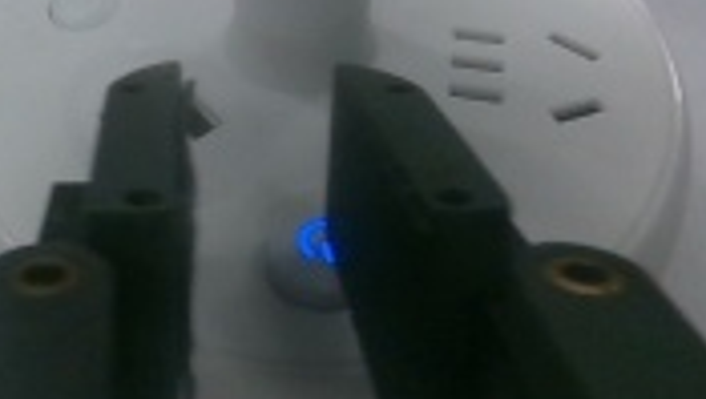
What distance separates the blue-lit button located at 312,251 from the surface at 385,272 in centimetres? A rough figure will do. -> approx. 3 cm
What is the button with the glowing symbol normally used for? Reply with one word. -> Switching
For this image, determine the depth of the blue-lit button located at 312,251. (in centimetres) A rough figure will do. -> approx. 12 cm
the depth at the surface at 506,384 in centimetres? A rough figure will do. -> approx. 7 cm
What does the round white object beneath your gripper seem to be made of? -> It seems to be made of smooth plastic.
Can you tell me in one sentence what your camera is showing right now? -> My two dark gripper fingers are held over a round white power strip with socket slots and a button glowing blue.
